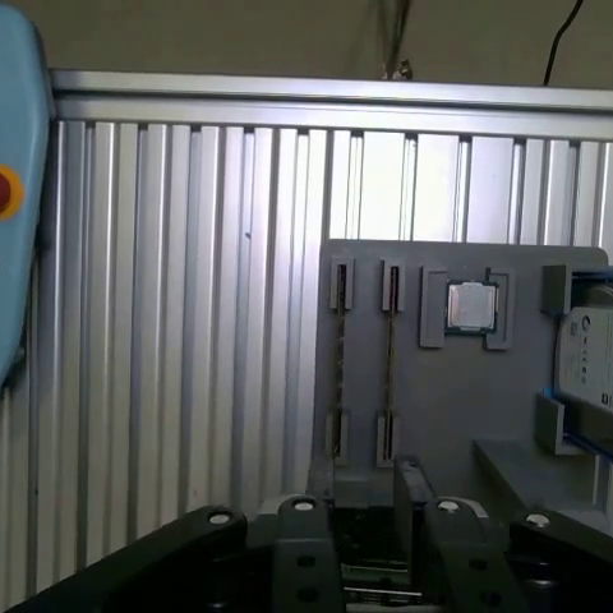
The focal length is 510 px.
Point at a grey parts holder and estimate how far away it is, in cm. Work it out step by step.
Pixel: (460, 395)
Edges: (317, 369), (550, 380)
Span in pixels = √((550 − 317)² + (380 − 369)²) = 233 px
True span ≈ 17.0 cm
Depth = focal length × true span / span in pixels = 510 × 17.0 / 233 = 37.2 cm
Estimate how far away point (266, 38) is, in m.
1.02
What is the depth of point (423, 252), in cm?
36.3
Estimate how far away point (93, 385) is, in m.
0.38
